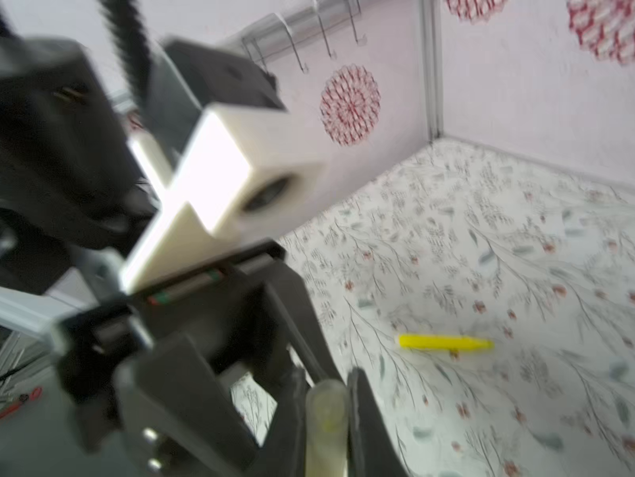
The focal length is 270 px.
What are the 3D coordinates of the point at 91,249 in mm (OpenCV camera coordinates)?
(-107, 5, 131)

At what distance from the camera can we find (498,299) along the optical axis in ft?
1.253

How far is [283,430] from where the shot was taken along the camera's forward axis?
0.063m

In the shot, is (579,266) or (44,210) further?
(579,266)

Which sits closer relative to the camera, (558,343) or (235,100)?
(235,100)

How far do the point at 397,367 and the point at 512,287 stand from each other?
205mm

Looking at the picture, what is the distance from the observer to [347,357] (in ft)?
1.318

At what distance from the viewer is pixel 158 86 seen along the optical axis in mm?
74

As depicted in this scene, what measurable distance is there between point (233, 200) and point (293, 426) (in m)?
0.051

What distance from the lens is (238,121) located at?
6.4 cm

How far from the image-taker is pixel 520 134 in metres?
0.580

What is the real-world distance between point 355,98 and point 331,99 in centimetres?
6.6

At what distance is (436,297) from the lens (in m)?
0.417

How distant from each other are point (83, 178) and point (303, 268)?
18.47 inches

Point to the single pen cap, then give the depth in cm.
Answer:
[327,406], 7.5 cm

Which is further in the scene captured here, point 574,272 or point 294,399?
point 574,272

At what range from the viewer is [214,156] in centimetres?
6.4

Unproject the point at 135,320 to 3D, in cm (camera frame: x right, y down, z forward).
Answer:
(-6.4, 2.7, 9.7)
